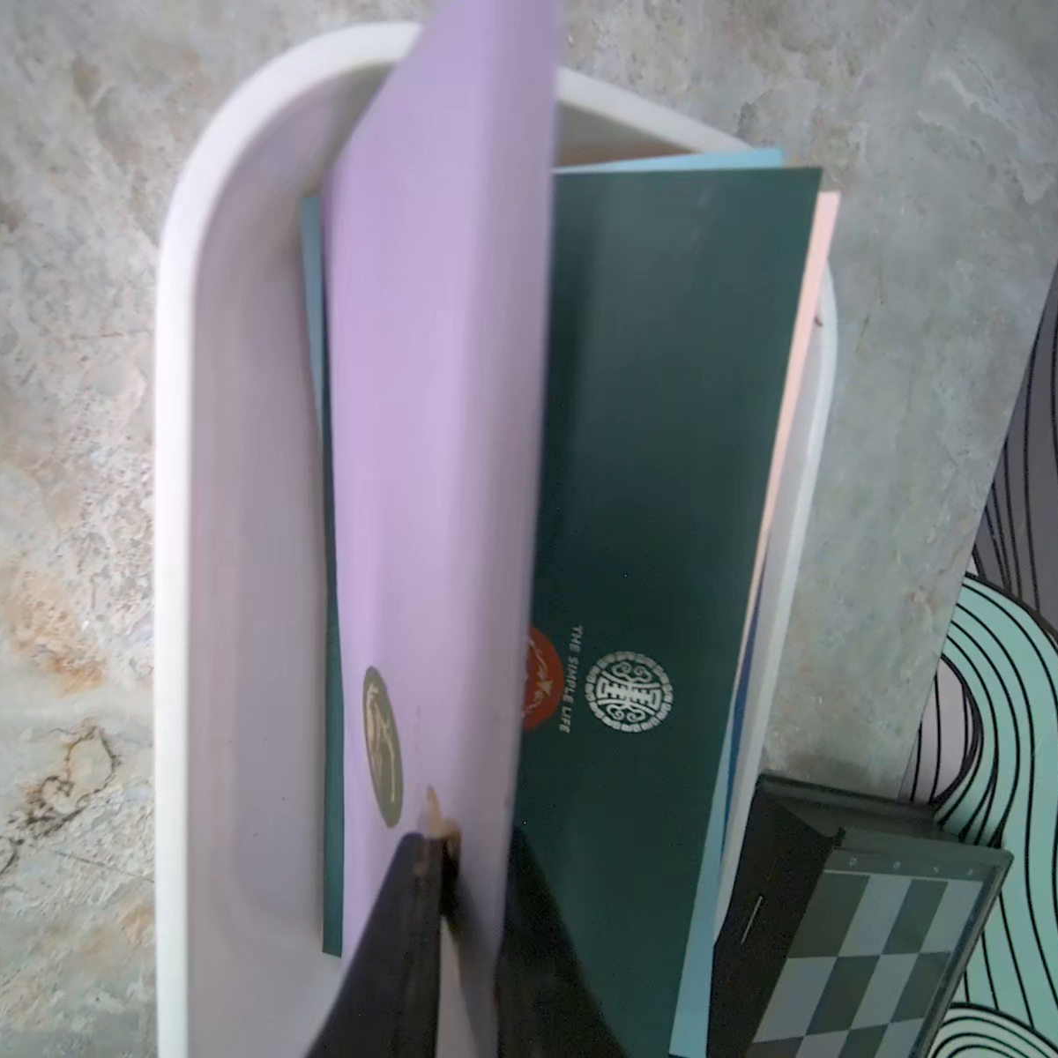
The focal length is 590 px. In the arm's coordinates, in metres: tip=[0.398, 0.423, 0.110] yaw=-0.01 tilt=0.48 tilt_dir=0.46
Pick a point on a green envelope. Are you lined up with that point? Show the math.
Green envelope: pixel (680, 251)
Spot straight below the gripper: (390, 743)
Gap right in the picture: about 0.042 m
Gap up in the picture: about 0.088 m
Picture right, in the arm's axes = (cos(yaw), sin(yaw)) = (cos(-0.01), sin(-0.01)) = (1.000, -0.010)
Picture up, in the arm's axes = (-sin(yaw), cos(yaw)) = (0.010, 1.000)
Move = gap right * picture right + gap up * picture up = 0.042 * (1.000, -0.010) + 0.088 * (0.010, 1.000) = (0.043, 0.088) m
New position = tip + move = (0.398, 0.423) + (0.043, 0.088) = (0.441, 0.511) m
Distance to move = sqrt(0.043^2 + 0.088^2) = 0.098 m
Lined up (within 0.02 m)? 0.098 >= 0.02, so no
